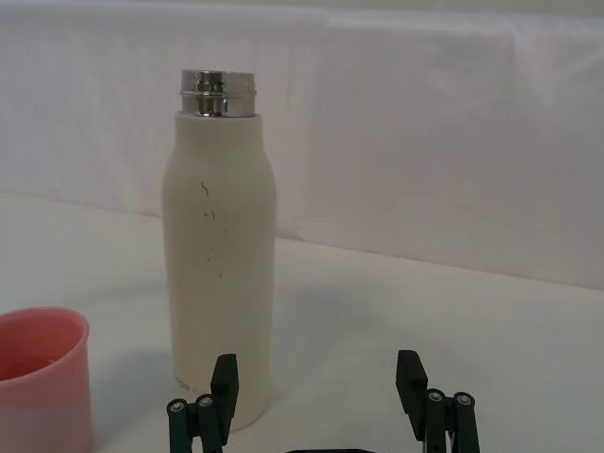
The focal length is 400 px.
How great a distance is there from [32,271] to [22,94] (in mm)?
309

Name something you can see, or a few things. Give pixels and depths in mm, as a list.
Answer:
- thermos [220, 261]: 220 mm
- cup lid [28, 387]: 194 mm

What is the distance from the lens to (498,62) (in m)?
0.433

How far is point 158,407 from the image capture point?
281 millimetres

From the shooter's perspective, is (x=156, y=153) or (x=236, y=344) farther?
(x=156, y=153)

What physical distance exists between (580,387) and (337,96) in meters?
0.382

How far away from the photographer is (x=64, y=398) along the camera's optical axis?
0.212 m

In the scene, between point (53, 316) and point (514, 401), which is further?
point (514, 401)

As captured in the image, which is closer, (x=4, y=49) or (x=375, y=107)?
(x=375, y=107)

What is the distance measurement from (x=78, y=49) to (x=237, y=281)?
19.90 inches

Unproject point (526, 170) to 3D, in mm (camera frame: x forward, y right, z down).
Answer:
(462, 260, -65)

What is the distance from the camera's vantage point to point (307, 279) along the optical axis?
47.9cm

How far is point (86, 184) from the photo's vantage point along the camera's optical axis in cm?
63.4

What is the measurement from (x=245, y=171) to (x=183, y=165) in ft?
0.106

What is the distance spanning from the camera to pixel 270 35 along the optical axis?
483mm

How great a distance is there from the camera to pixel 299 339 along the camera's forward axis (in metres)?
0.367

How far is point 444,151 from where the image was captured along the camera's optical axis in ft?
1.567

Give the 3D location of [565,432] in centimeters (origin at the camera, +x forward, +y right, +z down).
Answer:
(27.9, 18.8, 14.6)
